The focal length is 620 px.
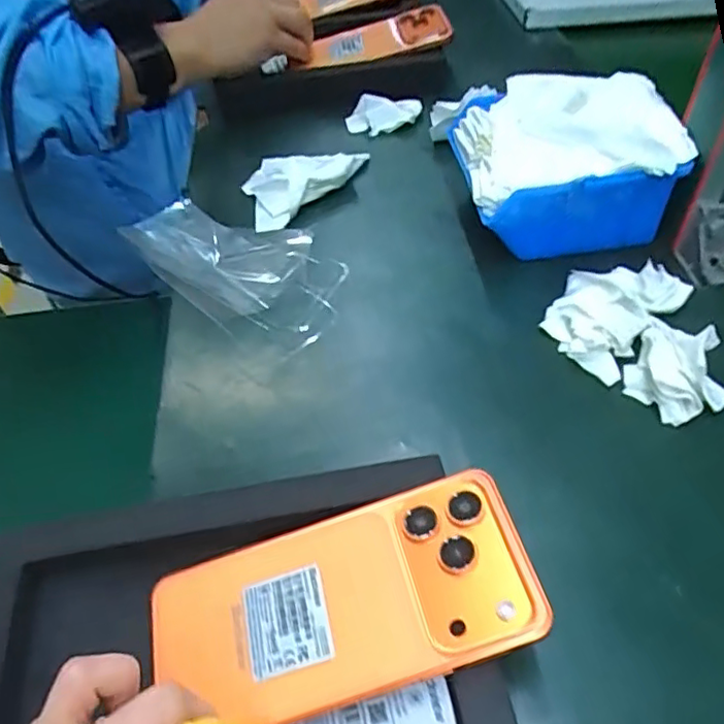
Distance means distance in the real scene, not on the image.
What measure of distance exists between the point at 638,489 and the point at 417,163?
31.9cm

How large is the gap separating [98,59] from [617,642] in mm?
521

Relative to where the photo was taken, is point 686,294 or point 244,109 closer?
point 686,294

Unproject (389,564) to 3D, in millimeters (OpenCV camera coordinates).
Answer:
(12, 88, 270)

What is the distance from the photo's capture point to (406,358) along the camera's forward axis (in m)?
0.402

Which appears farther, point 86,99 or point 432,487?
point 86,99

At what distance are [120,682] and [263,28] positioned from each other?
52.3cm

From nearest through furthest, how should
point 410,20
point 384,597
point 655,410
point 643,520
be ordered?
1. point 384,597
2. point 643,520
3. point 655,410
4. point 410,20

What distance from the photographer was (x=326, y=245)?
0.455 m

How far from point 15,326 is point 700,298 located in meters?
0.730

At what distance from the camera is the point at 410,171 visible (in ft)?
1.695

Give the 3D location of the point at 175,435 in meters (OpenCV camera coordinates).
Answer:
(-0.123, 0.049, 0.414)

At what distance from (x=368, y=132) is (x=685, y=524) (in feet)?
1.305

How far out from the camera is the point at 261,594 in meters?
0.274

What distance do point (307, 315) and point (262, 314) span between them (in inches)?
1.42

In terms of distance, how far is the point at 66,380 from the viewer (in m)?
0.772

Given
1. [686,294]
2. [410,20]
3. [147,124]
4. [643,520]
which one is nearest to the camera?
[643,520]

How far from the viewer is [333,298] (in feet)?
1.387

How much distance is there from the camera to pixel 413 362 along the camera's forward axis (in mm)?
400

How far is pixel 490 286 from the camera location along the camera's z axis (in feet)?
1.405

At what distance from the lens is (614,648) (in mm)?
276

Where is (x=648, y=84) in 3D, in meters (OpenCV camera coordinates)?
(0.196, -0.190, 0.427)
